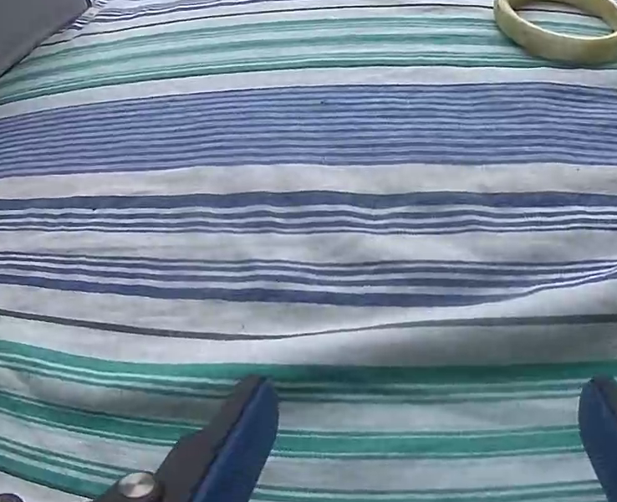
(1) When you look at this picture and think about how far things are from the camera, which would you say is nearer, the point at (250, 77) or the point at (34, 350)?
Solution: The point at (34, 350) is closer to the camera.
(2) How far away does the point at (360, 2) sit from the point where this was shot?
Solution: About 27.7 cm.
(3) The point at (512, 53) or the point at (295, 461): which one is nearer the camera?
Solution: the point at (295, 461)
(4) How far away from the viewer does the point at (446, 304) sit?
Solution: 15.9 cm, roughly.
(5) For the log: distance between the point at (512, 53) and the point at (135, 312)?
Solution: They're about 20.9 cm apart.
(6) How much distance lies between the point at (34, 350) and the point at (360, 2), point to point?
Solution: I get 24.8 cm.
